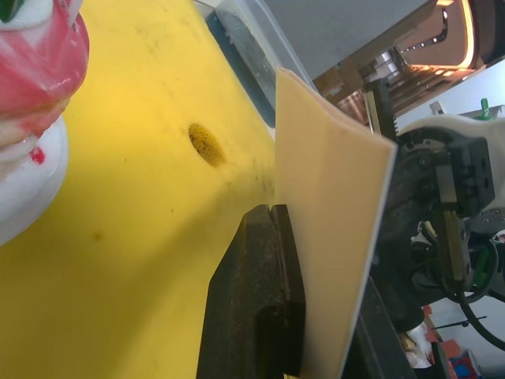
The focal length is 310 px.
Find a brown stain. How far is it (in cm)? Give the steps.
Pixel: (206, 144)
Opposite edges: (191, 125), (220, 163)
Span in the image = √((220 - 191)² + (163 - 125)²) = 48 px
Real span ≈ 3.8 cm
Distance = focal length · real span / span in the image = 310 · 3.8 / 48 = 24.5 cm
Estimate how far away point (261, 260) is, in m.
0.065
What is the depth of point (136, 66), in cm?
21.8
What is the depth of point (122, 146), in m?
0.176
